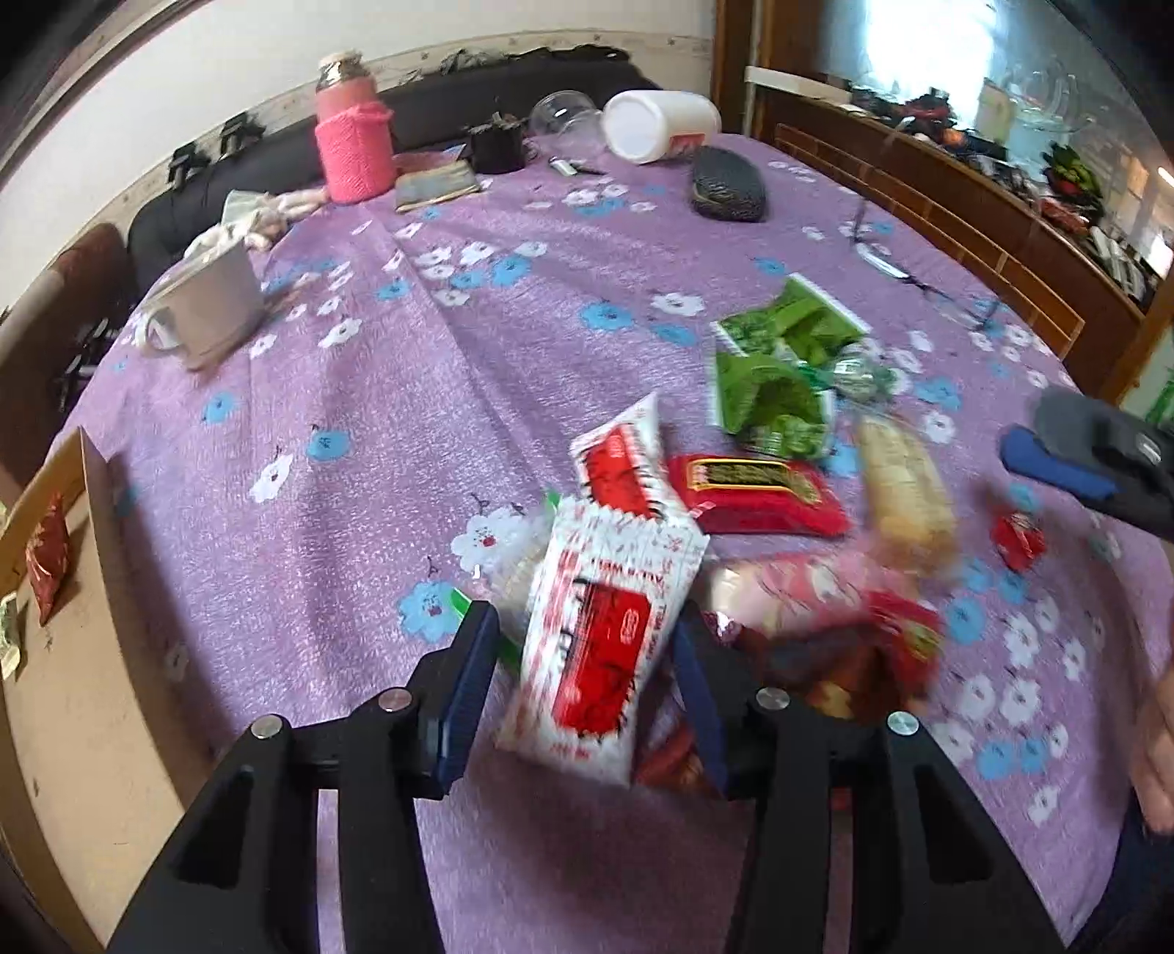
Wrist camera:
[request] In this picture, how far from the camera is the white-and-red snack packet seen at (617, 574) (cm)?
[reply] Roughly 11.0 cm from the viewpoint.
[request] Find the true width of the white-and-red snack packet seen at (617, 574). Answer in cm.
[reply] Close to 3.4 cm.
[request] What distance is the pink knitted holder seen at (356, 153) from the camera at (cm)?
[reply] It's 32.3 cm away.
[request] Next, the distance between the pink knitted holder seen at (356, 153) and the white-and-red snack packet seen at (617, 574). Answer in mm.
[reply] Looks like 491 mm.
